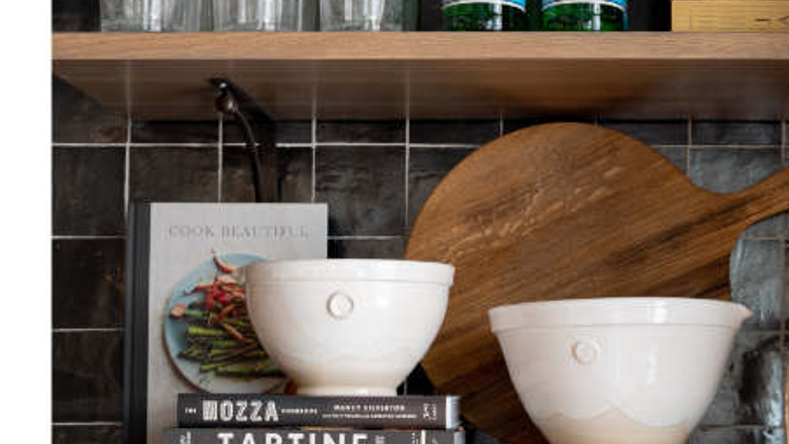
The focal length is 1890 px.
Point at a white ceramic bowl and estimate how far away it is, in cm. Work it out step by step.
Location: (618, 369)
Endpoints: (511, 374), (723, 367)
Span in pixels = √((723 - 511)² + (374 - 367)²) = 212 px
True span ≈ 19.3 cm
Depth = focal length × true span / span in pixels = 1890 × 19.3 / 212 = 172.1 cm
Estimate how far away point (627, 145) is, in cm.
197.5
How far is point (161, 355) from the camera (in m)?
1.964
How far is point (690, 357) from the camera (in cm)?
172.6
